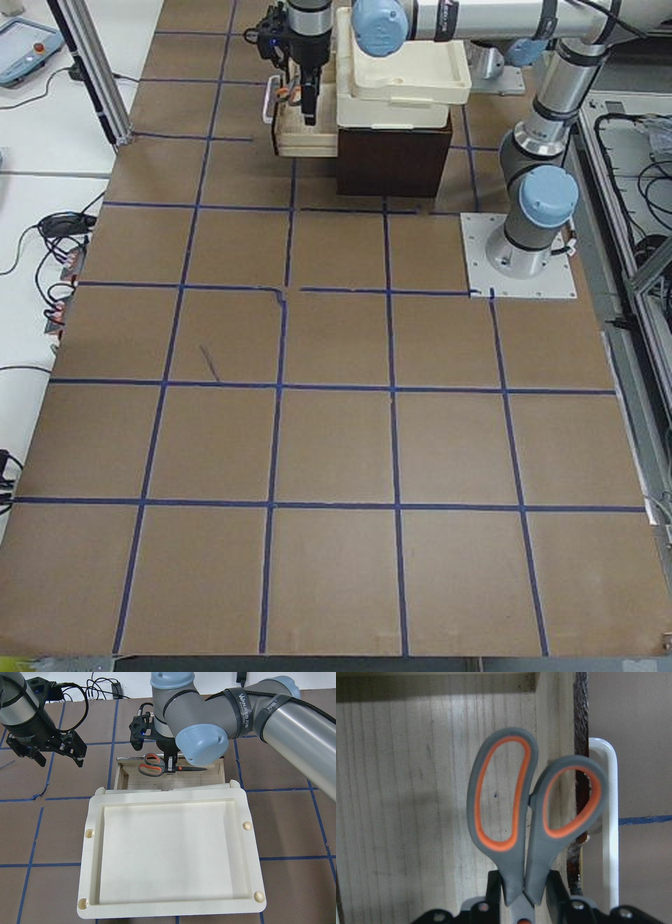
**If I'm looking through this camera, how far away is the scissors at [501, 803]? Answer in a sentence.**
From the viewpoint of this photo, the scissors at [501, 803] is 21.5 centimeters away.

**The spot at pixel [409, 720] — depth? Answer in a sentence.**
From where the picture was taken, the spot at pixel [409, 720] is about 20.4 centimeters away.

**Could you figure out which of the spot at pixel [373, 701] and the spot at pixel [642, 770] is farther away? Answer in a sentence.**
Comparing the spot at pixel [642, 770] and the spot at pixel [373, 701], the more distant object is the spot at pixel [642, 770].

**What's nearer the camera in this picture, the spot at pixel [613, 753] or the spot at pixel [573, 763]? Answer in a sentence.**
Measured from the camera, the closer of the spot at pixel [613, 753] and the spot at pixel [573, 763] is the spot at pixel [573, 763].

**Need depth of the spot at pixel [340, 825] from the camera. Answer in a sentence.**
The camera sees the spot at pixel [340, 825] at a depth of 20.8 centimeters.

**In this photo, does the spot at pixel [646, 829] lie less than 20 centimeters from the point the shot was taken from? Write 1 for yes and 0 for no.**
0

